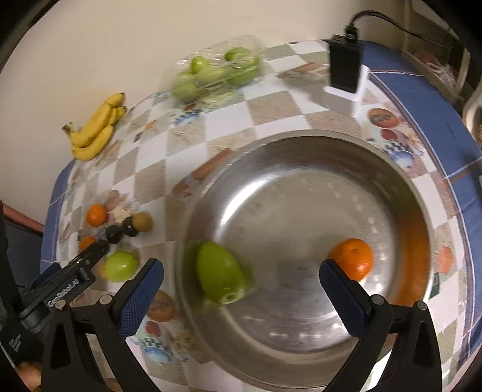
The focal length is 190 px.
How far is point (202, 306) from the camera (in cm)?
14.7
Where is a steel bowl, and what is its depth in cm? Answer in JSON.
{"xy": [301, 356], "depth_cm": 12.0}
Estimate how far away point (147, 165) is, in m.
0.259
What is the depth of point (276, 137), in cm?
16.6
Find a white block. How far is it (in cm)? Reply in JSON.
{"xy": [342, 101], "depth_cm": 17.4}
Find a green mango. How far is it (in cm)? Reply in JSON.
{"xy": [220, 276], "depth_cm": 14.0}
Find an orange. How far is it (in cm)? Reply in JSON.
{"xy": [352, 262], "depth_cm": 11.3}
